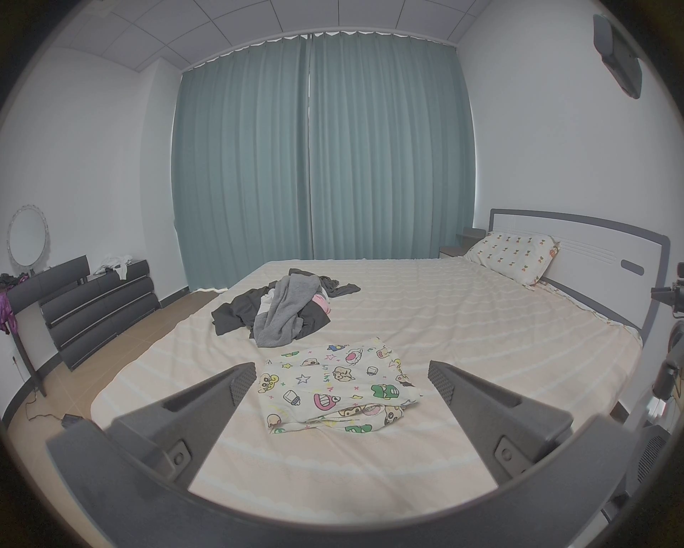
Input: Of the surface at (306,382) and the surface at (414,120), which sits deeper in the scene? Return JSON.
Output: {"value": "surface at (414,120)"}
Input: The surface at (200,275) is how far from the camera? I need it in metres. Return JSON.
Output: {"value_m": 1.854}
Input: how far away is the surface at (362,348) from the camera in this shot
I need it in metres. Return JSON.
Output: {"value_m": 0.439}
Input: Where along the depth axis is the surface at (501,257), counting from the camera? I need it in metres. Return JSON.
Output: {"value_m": 1.009}
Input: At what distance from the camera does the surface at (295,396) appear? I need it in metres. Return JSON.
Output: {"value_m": 0.293}
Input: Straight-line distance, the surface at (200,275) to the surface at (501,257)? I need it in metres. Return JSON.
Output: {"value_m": 2.891}
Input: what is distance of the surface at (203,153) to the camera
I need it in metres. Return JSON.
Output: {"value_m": 1.448}
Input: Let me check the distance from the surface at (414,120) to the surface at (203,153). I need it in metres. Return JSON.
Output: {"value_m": 2.158}
